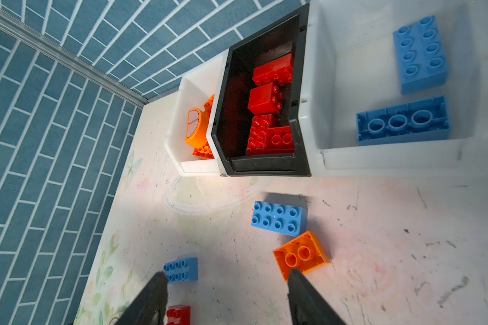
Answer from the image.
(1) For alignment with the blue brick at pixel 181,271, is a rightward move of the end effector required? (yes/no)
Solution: No
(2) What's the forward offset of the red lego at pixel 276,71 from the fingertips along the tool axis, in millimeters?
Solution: Close to 260 mm.
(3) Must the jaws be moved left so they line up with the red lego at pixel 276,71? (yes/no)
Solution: No
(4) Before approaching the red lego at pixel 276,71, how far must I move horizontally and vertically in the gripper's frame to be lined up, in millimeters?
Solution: You'd move 79 mm right and 75 mm up.
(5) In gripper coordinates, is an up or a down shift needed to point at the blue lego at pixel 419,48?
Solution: Shift up.
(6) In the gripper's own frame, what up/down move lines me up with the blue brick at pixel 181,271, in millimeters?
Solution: Go 195 mm down.
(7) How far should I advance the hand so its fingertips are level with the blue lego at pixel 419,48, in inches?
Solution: Close to 6.4 in.
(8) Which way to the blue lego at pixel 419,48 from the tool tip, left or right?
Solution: My answer: right.
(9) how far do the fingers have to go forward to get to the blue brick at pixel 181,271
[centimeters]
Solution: Roughly 15.0 cm.
